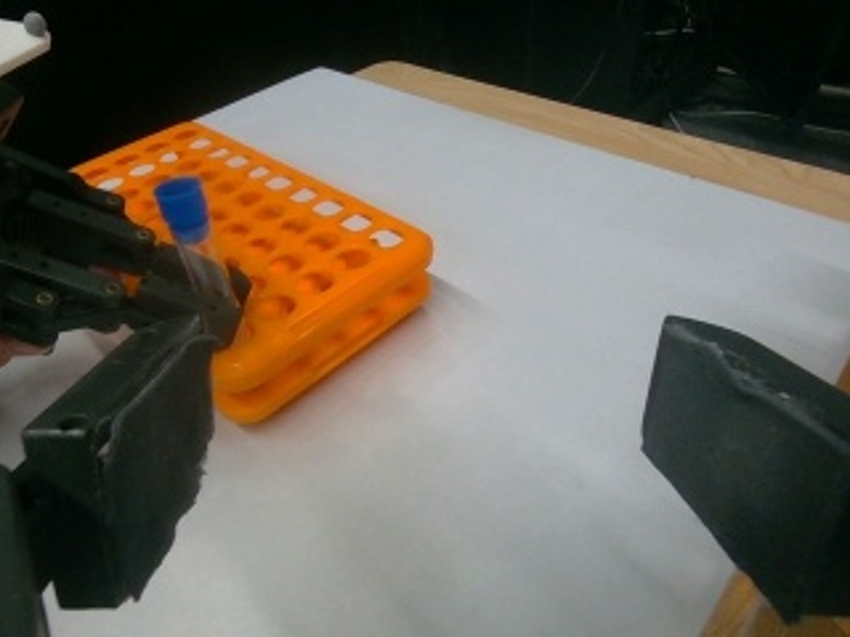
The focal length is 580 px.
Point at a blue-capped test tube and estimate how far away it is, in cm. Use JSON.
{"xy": [181, 203], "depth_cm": 19.0}
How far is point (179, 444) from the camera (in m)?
0.082
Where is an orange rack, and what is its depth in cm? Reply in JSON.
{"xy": [336, 258], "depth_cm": 27.6}
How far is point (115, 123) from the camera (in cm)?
107.0
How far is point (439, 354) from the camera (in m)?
0.287
